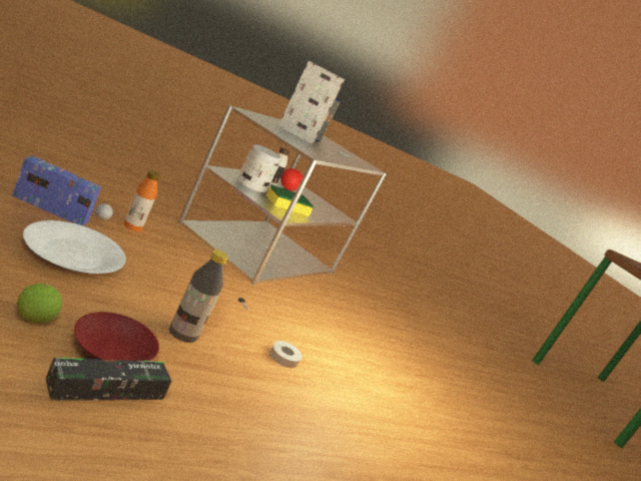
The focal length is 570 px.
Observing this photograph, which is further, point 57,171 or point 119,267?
point 57,171

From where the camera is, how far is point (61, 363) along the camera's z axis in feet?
2.72

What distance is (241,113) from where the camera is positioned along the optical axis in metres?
1.48

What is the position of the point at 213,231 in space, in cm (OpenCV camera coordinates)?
(-30.9, -2.5, 164.1)

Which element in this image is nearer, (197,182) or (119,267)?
(119,267)

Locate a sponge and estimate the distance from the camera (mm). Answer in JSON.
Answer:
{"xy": [284, 198], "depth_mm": 1513}

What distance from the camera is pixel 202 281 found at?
3.468 ft

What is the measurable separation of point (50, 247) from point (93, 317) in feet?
0.88

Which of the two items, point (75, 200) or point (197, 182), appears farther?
point (197, 182)

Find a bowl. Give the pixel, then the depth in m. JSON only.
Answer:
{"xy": [115, 338], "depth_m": 1.002}

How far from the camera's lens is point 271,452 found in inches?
36.74

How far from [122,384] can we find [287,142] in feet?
2.45

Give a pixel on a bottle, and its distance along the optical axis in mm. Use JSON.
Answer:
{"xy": [199, 299], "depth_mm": 1066}

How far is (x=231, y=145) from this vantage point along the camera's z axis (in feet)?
9.04

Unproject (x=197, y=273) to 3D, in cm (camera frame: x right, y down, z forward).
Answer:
(-23.1, 6.1, 106.7)

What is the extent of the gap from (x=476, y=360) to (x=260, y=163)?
88.1cm

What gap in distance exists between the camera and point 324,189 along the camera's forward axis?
283.5 centimetres

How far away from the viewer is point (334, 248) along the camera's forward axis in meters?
2.07

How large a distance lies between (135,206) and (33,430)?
736 mm

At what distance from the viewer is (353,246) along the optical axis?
2202 millimetres
